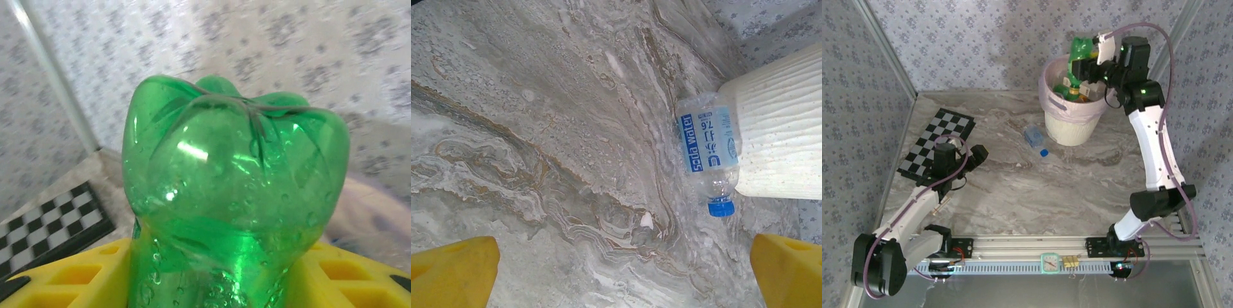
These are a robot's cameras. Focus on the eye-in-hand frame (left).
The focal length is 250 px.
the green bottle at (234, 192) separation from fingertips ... 43 mm
